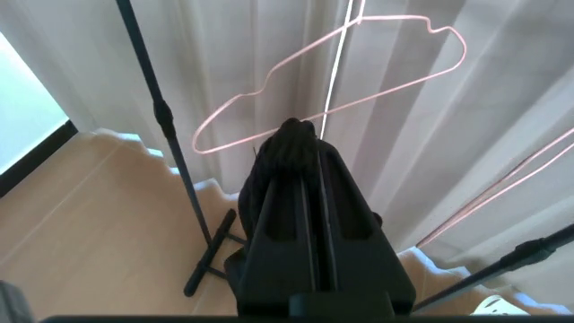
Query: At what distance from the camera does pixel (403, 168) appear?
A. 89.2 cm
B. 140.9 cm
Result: A
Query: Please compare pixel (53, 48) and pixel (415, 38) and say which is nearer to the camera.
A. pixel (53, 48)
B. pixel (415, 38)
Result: B
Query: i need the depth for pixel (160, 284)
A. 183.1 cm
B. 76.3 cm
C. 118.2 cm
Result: C
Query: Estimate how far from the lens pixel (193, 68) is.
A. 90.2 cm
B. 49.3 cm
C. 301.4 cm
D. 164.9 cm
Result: A
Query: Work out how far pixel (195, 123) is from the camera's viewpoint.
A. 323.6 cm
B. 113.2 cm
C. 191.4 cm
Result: B
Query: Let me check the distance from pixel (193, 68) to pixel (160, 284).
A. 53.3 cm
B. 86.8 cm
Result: B
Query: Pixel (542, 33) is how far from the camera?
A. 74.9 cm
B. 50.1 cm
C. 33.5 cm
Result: B
